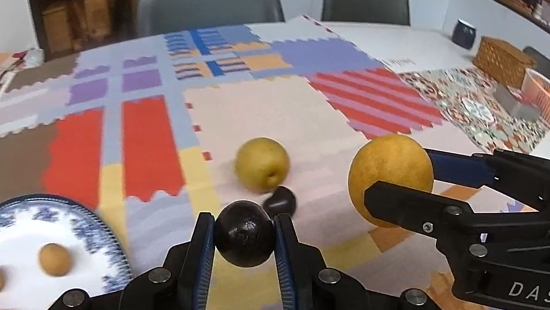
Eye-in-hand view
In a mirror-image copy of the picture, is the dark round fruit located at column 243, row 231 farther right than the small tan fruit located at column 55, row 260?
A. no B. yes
A
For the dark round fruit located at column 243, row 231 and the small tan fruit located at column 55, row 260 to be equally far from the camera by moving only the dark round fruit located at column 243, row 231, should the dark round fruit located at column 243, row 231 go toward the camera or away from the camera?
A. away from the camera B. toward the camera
A
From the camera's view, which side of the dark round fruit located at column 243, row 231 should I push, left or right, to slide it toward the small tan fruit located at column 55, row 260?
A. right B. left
A
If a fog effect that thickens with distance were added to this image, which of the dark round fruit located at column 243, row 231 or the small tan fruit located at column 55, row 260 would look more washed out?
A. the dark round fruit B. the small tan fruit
B
